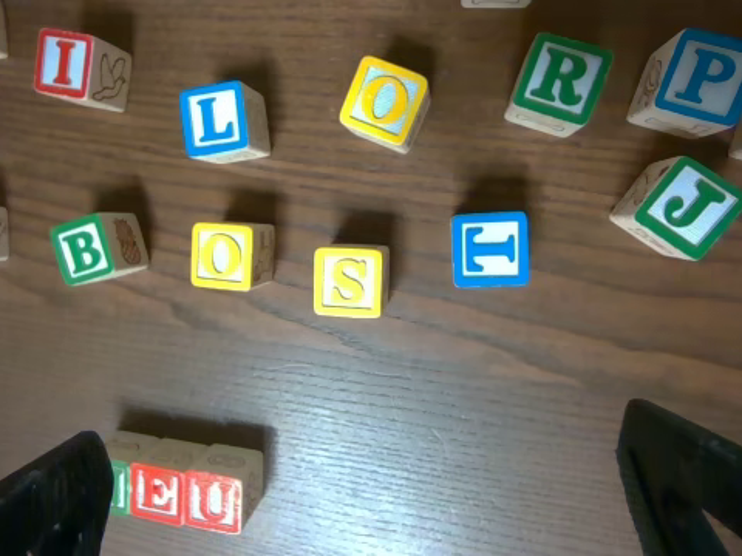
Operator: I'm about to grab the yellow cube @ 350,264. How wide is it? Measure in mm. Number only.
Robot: 32
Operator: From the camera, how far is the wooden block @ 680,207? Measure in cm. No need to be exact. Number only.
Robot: 19
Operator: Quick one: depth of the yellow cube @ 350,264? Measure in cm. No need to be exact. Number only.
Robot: 22
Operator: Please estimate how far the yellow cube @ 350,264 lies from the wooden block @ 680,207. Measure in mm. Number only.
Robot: 132
